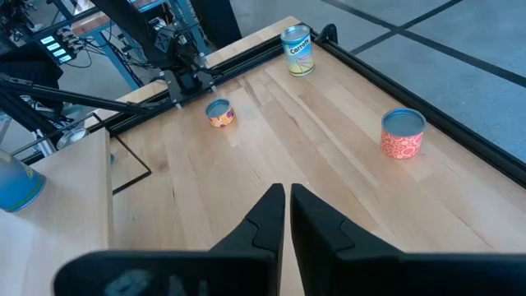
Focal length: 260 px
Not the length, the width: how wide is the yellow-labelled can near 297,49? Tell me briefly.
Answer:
About 6.4cm.
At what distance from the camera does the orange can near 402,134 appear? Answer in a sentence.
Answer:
The camera is 40.8cm from the orange can near 402,134.
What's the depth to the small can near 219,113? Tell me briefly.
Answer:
About 60.8cm.
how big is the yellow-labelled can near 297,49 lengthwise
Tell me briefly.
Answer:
Best guess, 11.6cm.
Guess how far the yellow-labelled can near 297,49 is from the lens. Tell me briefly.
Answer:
61.2cm, roughly.
